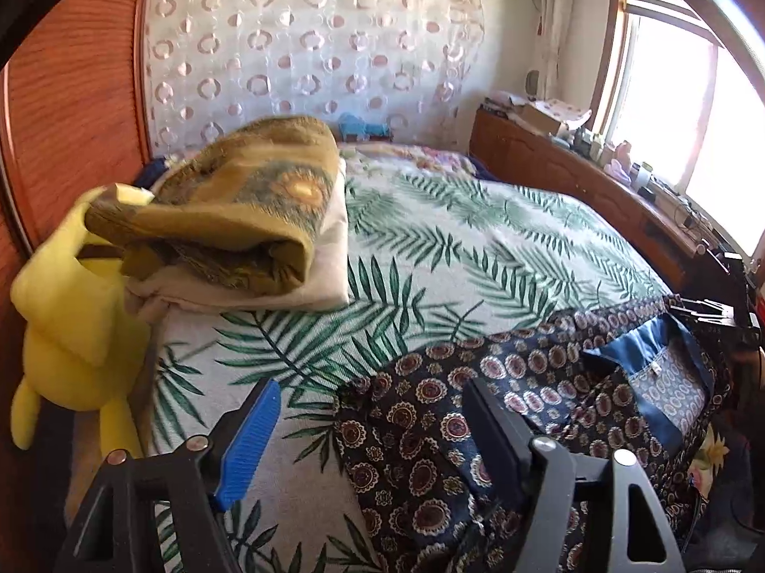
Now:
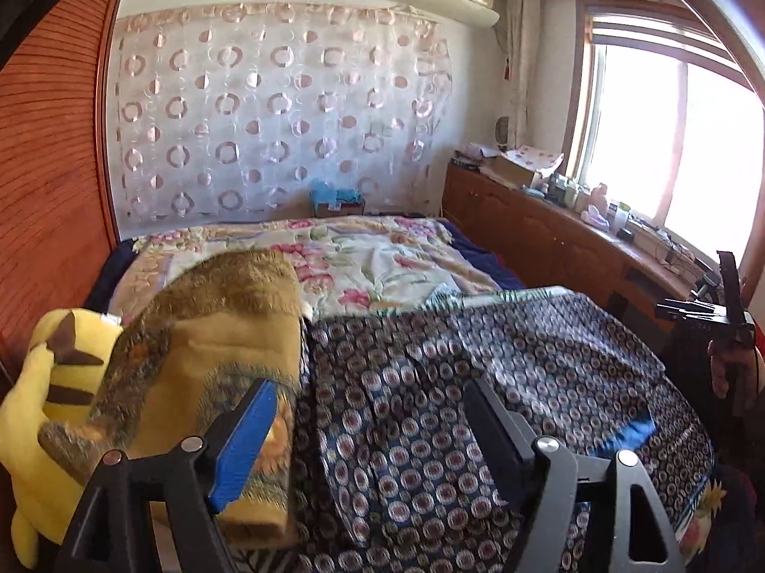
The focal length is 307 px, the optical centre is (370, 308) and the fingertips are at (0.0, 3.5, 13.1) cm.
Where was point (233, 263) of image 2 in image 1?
[280, 124]
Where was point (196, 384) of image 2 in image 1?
[242, 177]
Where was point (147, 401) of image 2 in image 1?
[198, 190]
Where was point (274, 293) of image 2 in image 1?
[316, 138]
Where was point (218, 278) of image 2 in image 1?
[265, 132]
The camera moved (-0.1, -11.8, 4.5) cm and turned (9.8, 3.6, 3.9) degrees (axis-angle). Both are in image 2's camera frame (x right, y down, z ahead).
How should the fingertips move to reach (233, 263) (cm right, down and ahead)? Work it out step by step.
Same point in image 1: (280, 124)
Lens distortion: too large to triangulate
Depth ≈ 30.5 cm
Right of the camera ≈ -14.8 cm
Down from the camera ≈ -4.9 cm
From the fingertips = (right, down, depth) − fingertips = (-14.8, -4.9, 30.5) − (0.0, 3.5, 13.1) = (-14.8, -8.4, 17.4) cm
Between the fingers? no
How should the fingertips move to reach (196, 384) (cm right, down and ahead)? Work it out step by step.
Same point in image 1: (242, 177)
Lens distortion: too large to triangulate
Depth ≈ 18.1 cm
Right of the camera ≈ -12.0 cm
Down from the camera ≈ 5.2 cm
From the fingertips = (right, down, depth) − fingertips = (-12.0, 5.2, 18.1) − (0.0, 3.5, 13.1) = (-12.0, 1.7, 5.0) cm
Between the fingers? no
